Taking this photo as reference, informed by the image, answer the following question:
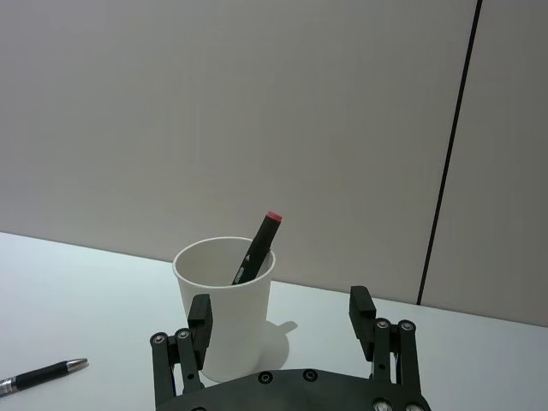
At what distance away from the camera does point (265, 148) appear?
39.9 cm

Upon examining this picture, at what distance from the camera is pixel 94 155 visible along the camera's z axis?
0.470 metres

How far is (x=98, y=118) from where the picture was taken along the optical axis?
0.447 meters

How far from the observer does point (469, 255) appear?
37.6cm

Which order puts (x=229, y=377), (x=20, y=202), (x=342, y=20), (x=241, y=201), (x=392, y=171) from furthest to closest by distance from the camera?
(x=20, y=202), (x=241, y=201), (x=392, y=171), (x=342, y=20), (x=229, y=377)

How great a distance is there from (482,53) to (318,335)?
12.61 inches

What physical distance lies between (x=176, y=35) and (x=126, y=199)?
23.3cm

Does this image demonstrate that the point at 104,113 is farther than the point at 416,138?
Yes

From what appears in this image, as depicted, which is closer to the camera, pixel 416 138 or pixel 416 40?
pixel 416 40

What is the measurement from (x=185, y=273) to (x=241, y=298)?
0.071 meters

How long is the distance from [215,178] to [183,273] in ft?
0.541

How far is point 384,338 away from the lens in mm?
135

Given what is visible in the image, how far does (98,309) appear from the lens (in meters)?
0.398

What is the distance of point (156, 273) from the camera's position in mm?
471

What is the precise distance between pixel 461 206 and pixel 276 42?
0.264 meters

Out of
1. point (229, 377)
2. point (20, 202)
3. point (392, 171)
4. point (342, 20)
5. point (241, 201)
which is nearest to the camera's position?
point (229, 377)

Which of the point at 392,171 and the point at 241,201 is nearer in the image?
the point at 392,171

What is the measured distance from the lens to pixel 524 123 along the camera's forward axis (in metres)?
0.317

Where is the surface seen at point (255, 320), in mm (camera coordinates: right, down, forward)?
(-14, 95, 278)

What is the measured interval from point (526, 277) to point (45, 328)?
1.743 ft

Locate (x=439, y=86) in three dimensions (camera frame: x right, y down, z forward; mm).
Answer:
(163, -117, 326)

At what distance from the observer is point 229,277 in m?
0.333

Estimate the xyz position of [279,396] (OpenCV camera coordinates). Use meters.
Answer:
(0.002, 0.058, 0.101)
